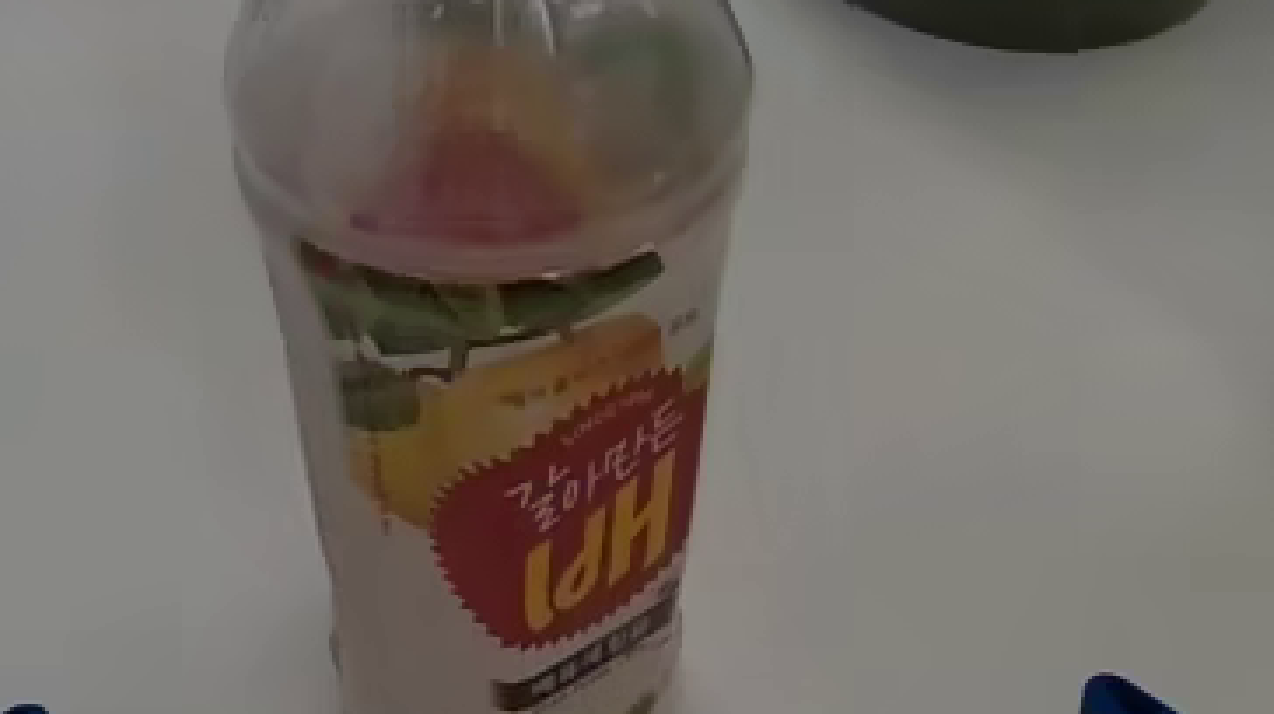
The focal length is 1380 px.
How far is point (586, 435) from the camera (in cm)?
18.5
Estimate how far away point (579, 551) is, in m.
0.203
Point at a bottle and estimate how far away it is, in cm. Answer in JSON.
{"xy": [488, 127], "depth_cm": 14.9}
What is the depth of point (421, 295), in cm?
16.1
